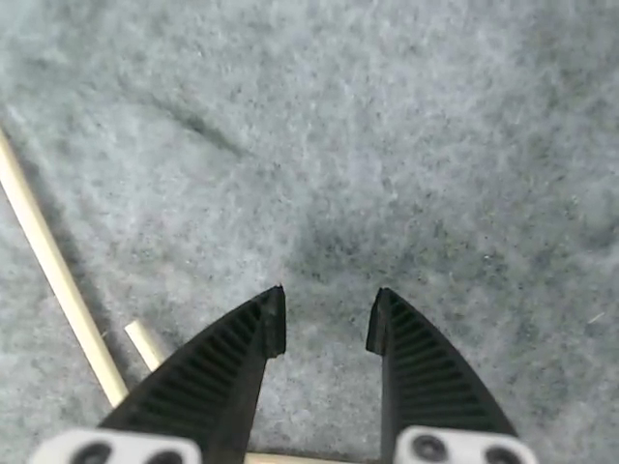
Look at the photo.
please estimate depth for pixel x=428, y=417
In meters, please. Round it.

I'd estimate 0.08 meters.

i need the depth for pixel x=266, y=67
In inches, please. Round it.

Its depth is about 5 inches.

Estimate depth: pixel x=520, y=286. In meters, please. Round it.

I'd say 0.13 meters.

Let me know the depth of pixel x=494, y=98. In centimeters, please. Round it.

I'd estimate 12 centimeters.

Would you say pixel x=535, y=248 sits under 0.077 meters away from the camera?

Nope

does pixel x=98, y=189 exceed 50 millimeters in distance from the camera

Yep

